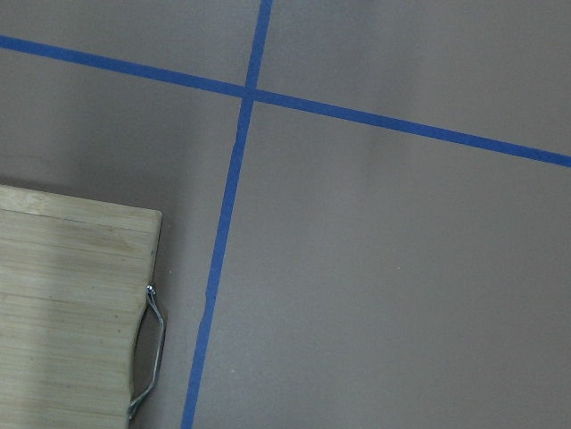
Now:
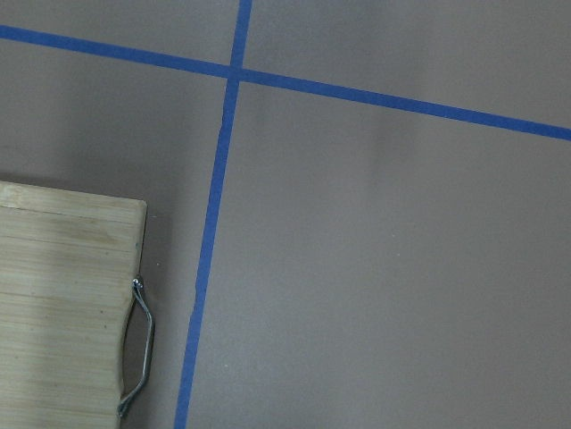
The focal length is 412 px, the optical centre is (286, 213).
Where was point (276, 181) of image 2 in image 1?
[285, 196]
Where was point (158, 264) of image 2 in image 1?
[170, 272]
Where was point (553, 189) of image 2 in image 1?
[543, 210]
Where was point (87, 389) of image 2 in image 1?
[99, 391]
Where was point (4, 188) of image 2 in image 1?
[27, 195]
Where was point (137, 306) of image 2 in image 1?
[150, 311]
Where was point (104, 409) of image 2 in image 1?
[115, 411]
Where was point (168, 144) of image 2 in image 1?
[184, 158]
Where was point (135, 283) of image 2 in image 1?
[149, 289]
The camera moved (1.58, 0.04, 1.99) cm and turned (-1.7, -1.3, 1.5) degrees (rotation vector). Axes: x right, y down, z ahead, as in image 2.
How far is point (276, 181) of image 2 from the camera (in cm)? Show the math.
In image 1: (285, 196)
Lens distortion: small
Without the rotation = (285, 196) rotated by (1.7, 1.3, -1.5) degrees = (294, 184)
Parallax in x = 294 − 276 = 18 px
Pixels from centre = 294 − 286 = 8 px
Depth = (focal length × move right − pixels from centre × move ahead) / parallax = (412 × 1.58 − 8 × 1.99) / 18 = (650.96 − 15.92) / 18 = 635.04 / 18 = 35.3 cm
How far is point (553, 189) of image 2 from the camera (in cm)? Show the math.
In image 1: (543, 210)
Lens distortion: small
Without the rotation = (543, 210) rotated by (1.7, 1.3, -1.5) degrees = (556, 191)
Parallax in x = 556 − 553 = 3 px, too small to triangulate
Estimated depth ≈ 37.1 cm
